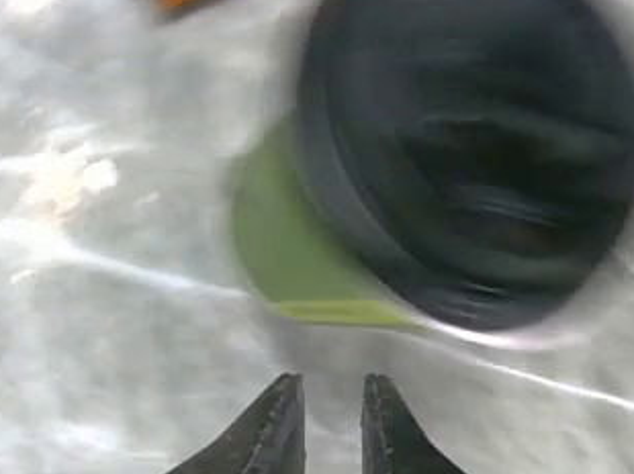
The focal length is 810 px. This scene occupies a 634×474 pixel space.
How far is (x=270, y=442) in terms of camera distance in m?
0.12

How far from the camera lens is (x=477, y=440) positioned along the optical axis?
0.952ft

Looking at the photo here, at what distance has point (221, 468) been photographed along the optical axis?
0.323 ft

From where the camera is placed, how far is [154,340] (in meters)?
0.25

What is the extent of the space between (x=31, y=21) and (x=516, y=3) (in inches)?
5.85

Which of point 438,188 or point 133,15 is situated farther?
point 133,15

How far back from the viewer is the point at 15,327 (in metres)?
0.23

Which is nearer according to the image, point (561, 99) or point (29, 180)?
point (561, 99)

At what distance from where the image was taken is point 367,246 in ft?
0.50

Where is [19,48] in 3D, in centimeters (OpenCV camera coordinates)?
(-8.7, -5.5, 24.5)

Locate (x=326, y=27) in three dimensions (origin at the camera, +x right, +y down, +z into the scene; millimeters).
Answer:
(2, -41, 161)

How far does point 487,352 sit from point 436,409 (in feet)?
0.10

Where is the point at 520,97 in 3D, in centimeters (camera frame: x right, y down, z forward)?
(4.2, -2.9, 16.6)

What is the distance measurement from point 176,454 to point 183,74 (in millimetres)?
120

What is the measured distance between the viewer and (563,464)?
0.30 metres

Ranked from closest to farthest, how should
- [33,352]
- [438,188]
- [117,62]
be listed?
[438,188] → [33,352] → [117,62]

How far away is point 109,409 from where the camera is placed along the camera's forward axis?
0.24m

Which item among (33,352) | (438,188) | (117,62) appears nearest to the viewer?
(438,188)

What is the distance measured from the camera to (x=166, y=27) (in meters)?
0.27

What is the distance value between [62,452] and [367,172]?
0.14 meters

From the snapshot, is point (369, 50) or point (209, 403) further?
point (209, 403)

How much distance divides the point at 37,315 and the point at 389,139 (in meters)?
0.13

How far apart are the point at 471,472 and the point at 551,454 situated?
38mm
